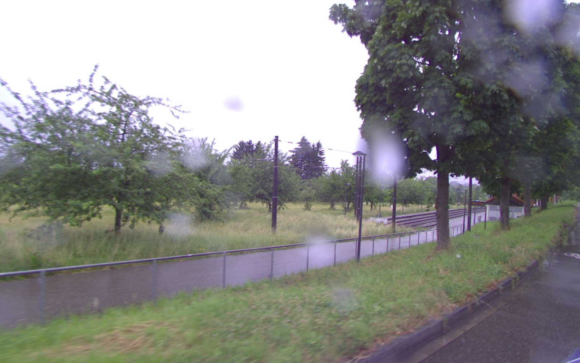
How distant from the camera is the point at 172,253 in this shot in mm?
12631

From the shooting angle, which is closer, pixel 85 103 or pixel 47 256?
pixel 47 256

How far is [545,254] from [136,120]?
564 inches

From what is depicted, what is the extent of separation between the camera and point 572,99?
1830 cm

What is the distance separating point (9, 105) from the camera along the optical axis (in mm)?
12032

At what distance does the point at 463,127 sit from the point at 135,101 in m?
11.9

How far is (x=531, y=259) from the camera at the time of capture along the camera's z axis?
7253 mm

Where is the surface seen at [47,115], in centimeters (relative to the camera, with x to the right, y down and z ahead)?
(-811, -213, 1187)

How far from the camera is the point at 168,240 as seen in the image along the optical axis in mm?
13633

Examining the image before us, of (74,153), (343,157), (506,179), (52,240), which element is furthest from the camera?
(343,157)

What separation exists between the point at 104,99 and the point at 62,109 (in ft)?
9.88

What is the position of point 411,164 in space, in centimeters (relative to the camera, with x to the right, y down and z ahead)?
(326, -44, 1002)

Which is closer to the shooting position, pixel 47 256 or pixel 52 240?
pixel 47 256

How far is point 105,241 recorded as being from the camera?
1180 cm

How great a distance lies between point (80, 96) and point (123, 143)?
8.63 feet

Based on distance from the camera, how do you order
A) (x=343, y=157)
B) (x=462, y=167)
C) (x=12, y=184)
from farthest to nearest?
(x=343, y=157), (x=12, y=184), (x=462, y=167)

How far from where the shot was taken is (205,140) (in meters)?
29.8

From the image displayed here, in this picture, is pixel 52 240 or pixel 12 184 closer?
pixel 52 240

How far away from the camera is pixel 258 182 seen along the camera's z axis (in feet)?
122

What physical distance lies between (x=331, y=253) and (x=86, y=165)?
1073 centimetres

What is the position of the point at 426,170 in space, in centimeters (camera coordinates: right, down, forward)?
(352, -26, 964)

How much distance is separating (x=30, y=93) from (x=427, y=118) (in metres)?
12.4

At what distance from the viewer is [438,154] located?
9.72 m
